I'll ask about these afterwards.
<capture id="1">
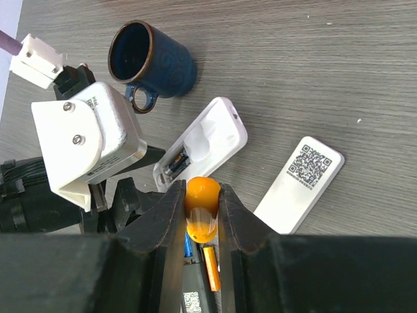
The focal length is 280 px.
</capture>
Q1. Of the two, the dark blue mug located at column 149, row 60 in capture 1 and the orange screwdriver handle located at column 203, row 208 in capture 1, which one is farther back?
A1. The dark blue mug.

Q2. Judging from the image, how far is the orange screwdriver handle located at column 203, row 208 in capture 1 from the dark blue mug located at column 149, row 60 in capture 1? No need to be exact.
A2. 177 millimeters.

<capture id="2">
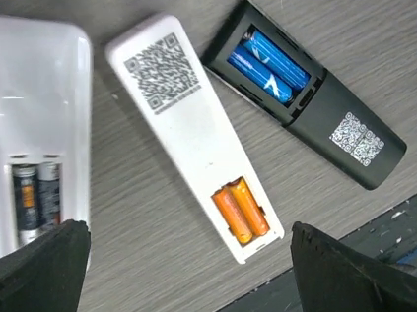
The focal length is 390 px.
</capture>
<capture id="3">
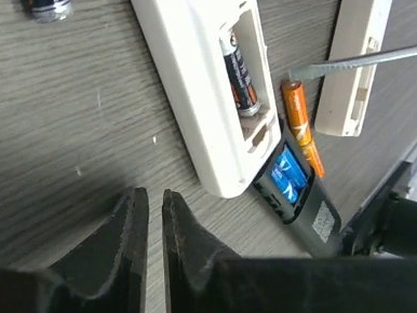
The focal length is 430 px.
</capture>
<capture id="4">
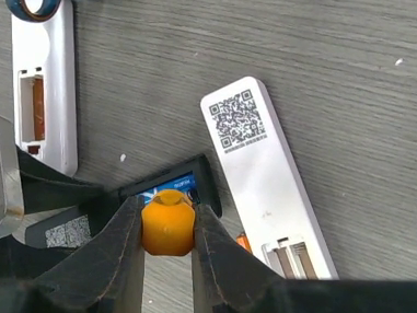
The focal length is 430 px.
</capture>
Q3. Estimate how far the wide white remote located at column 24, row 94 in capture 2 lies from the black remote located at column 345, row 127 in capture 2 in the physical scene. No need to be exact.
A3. 173 millimeters.

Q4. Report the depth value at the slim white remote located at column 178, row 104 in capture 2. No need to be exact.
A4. 184 millimeters.

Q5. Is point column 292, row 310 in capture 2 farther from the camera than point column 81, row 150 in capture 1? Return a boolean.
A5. True

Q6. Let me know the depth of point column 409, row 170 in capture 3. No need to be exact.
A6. 550 millimeters.

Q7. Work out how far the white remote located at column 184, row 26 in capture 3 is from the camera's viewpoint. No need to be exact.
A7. 124 millimeters.

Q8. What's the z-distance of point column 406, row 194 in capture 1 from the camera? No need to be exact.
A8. 204 millimeters.

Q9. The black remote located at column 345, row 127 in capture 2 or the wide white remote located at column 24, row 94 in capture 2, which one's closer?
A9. The wide white remote.

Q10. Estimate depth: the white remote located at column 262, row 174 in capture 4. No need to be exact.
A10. 229 millimeters.

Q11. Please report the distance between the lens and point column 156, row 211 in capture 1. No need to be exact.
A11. 100 millimeters.

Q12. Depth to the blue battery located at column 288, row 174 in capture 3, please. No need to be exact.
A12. 237 millimeters.

